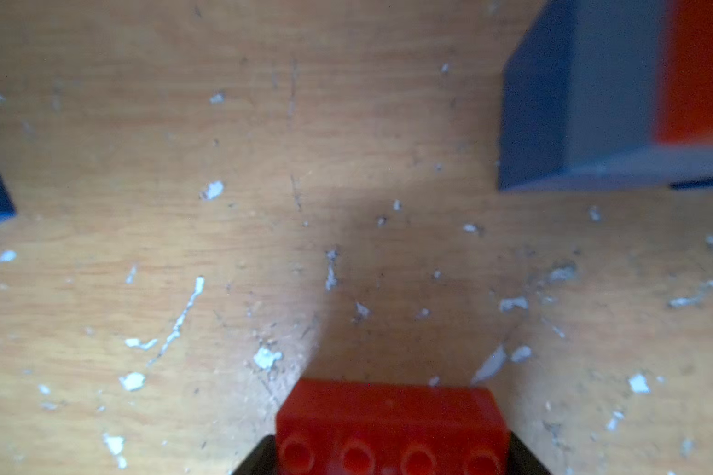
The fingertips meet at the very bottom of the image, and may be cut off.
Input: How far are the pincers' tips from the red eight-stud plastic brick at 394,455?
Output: Approximately 20 millimeters.
